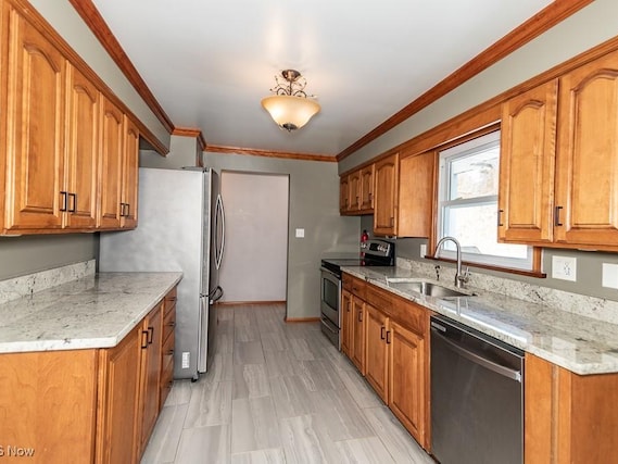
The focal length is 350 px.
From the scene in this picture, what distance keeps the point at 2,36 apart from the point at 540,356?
2153mm

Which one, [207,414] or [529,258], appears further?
[207,414]

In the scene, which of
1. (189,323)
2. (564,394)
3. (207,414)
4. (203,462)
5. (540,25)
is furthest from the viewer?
(189,323)

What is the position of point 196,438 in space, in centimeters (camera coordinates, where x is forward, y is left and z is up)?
(219, 69, -126)

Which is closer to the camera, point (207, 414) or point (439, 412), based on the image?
point (439, 412)

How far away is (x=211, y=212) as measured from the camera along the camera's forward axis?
305 cm

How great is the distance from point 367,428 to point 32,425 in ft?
5.95

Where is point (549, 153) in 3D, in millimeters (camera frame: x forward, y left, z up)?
(1585, -1105, 360)

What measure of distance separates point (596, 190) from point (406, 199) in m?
1.76

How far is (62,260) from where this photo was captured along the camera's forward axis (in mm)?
2347

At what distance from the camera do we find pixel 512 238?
5.93 feet

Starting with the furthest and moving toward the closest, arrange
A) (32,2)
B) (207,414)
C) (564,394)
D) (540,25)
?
(207,414) → (540,25) → (32,2) → (564,394)

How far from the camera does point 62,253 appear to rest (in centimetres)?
235

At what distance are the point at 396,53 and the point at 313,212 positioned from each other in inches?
118

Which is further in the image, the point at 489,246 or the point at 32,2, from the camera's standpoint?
the point at 489,246

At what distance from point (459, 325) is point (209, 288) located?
207 cm

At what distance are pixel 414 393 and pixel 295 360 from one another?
1602 millimetres

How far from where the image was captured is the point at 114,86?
2.21m

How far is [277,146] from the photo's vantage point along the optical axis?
14.5 ft

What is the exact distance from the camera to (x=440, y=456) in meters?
1.84

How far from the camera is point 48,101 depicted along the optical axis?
4.84 feet

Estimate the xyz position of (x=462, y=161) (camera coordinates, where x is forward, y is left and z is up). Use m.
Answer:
(2.79, -1.23, 0.57)

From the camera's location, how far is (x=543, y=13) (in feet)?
5.29
